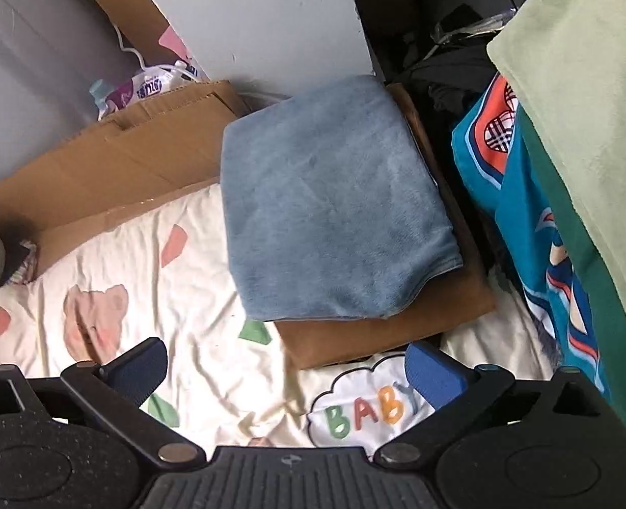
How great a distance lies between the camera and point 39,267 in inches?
31.76

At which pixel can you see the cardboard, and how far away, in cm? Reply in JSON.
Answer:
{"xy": [378, 330], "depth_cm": 42.8}

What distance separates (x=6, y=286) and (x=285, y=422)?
31.69 inches

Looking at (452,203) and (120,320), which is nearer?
(452,203)

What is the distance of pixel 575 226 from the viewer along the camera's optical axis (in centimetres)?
22.4

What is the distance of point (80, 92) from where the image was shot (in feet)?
2.012

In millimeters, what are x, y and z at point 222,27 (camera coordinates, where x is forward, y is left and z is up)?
(419, 115, 296)

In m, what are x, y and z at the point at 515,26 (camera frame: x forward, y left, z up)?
(0.206, -0.147, 0.162)

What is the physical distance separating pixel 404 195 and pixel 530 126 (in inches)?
6.96

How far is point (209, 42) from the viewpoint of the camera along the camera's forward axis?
1.436 feet

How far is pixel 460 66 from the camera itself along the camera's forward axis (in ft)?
1.322

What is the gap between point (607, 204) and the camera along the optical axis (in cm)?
18.1

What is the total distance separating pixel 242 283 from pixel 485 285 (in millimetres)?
274

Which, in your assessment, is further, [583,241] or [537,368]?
[537,368]

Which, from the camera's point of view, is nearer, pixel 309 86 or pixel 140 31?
pixel 309 86

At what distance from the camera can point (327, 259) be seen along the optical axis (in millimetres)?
395

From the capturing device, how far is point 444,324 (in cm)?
41.5

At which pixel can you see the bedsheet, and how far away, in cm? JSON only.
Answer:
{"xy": [205, 336], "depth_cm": 56.0}

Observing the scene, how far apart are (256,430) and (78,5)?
904 mm
